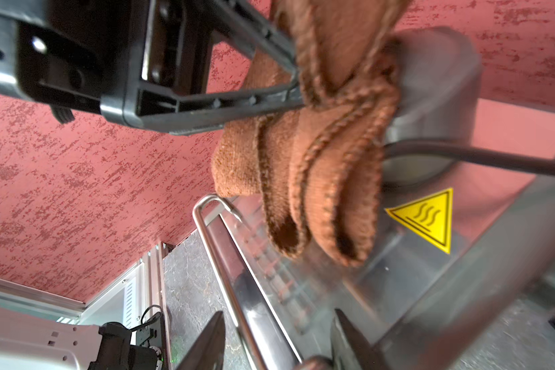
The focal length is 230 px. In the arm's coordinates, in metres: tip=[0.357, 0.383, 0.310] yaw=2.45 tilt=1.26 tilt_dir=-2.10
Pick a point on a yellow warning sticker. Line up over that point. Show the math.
Yellow warning sticker: pixel (424, 215)
Where the gripper would land: (291, 336)
Offset right in the picture ≈ 0.073 m
Offset up in the picture ≈ 0.042 m
Picture right, in the arm's axes = (cos(yaw), sin(yaw)) = (cos(2.45), sin(2.45)) = (-0.770, 0.638)
Picture up, in the arm's axes = (-sin(yaw), cos(yaw)) = (-0.638, -0.770)
Move = offset right * picture right + offset up * picture up = 0.073 * (-0.770, 0.638) + 0.042 * (-0.638, -0.770) = (-0.083, 0.014) m
New position = tip + move = (0.357, 0.383) + (-0.083, 0.014) = (0.274, 0.397) m
Distance to move = sqrt((-0.083)^2 + 0.014^2) = 0.084 m
Lined up before the move (within 0.02 m)? 0.084 >= 0.02, so no
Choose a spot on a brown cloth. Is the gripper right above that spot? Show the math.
Brown cloth: pixel (306, 157)
Where the gripper would land: (291, 336)
Offset right in the picture ≈ 0.031 m
Offset up in the picture ≈ 0.047 m
Picture right, in the arm's axes = (cos(yaw), sin(yaw)) = (cos(2.45), sin(2.45)) = (-0.770, 0.638)
Picture up, in the arm's axes = (-sin(yaw), cos(yaw)) = (-0.638, -0.770)
Move = offset right * picture right + offset up * picture up = 0.031 * (-0.770, 0.638) + 0.047 * (-0.638, -0.770) = (-0.054, -0.016) m
New position = tip + move = (0.357, 0.383) + (-0.054, -0.016) = (0.303, 0.367) m
Distance to move = sqrt((-0.054)^2 + (-0.016)^2) = 0.056 m
Lined up (within 0.02 m)? 0.056 >= 0.02, so no
